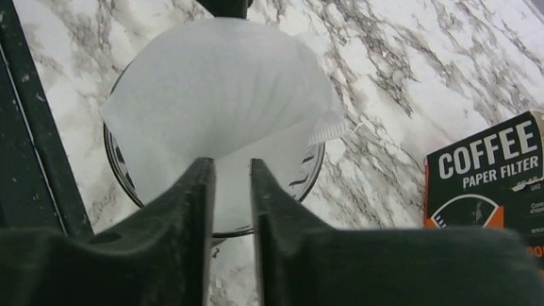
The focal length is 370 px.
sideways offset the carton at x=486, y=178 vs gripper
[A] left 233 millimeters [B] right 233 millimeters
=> [B] right 233 millimeters
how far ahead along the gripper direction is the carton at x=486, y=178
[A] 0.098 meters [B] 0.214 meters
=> [A] 0.098 meters
